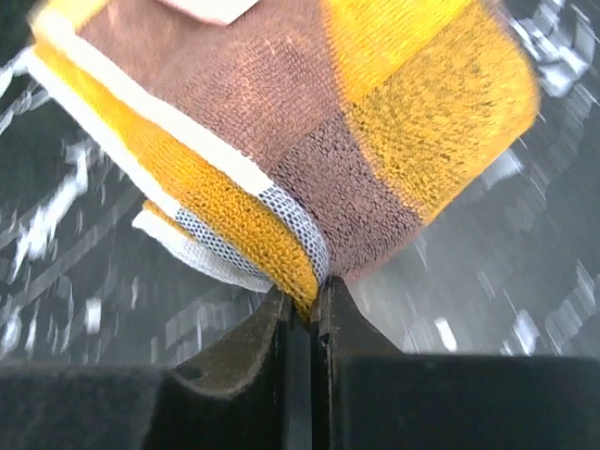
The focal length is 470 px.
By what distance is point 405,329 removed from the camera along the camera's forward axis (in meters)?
0.185

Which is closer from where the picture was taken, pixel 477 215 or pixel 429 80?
pixel 429 80

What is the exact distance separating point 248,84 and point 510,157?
4.72 inches

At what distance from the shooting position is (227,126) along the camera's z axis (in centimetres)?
13.1

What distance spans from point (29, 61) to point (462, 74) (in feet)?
0.544

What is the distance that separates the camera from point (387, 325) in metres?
0.185

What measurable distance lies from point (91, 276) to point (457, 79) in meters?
0.150

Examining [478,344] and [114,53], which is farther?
[478,344]

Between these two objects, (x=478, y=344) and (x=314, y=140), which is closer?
(x=314, y=140)

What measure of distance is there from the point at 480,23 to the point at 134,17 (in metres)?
0.112

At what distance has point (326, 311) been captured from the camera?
4.25 inches

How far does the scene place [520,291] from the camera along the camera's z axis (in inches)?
7.36

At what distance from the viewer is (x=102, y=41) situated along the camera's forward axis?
0.157 m

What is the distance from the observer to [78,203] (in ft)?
0.618

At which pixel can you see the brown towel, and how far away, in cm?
[307, 108], 13.1 cm

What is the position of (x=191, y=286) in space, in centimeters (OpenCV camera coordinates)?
(-4.1, 2.4, 18.6)

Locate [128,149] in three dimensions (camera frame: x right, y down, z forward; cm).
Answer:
(-5.2, -2.3, 14.7)

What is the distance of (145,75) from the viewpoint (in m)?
0.151
